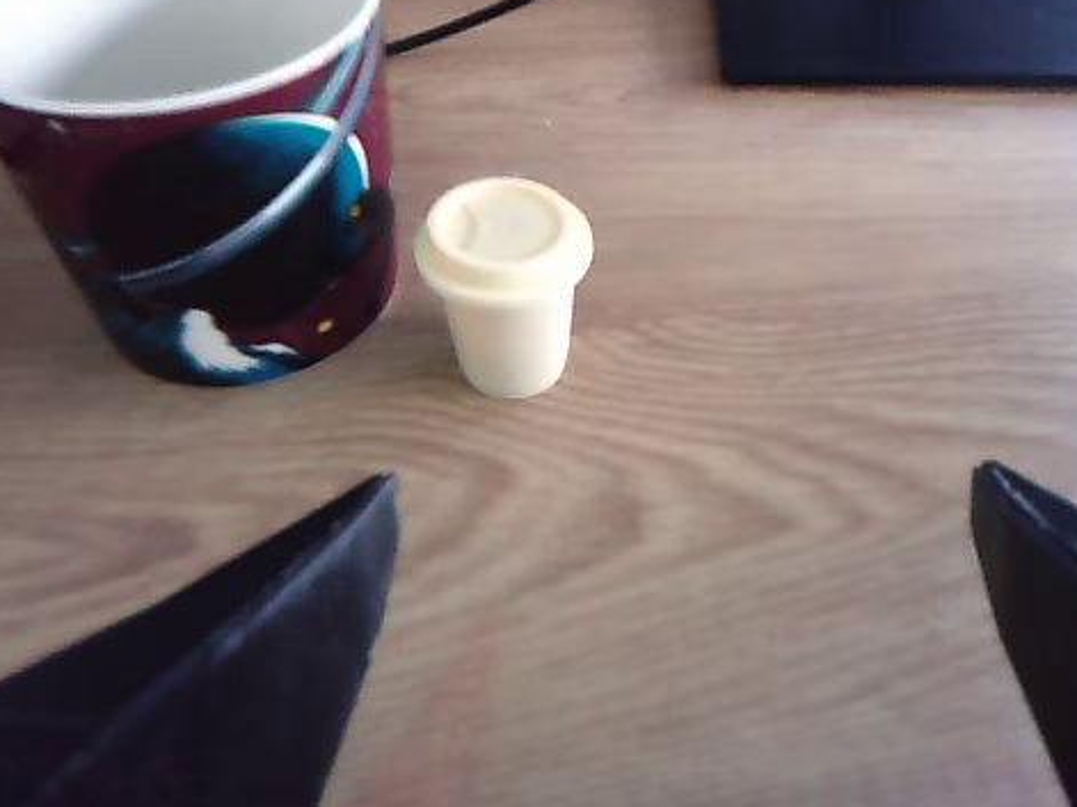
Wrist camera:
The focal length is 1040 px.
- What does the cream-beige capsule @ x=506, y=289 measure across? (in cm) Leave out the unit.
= 3.3
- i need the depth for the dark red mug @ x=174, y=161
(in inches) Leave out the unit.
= 7.5
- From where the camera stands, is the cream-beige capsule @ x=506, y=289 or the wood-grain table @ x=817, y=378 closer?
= cream-beige capsule
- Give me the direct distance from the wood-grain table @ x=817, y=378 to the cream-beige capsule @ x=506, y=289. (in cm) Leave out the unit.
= 8.1
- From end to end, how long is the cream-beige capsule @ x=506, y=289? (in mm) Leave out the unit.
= 48
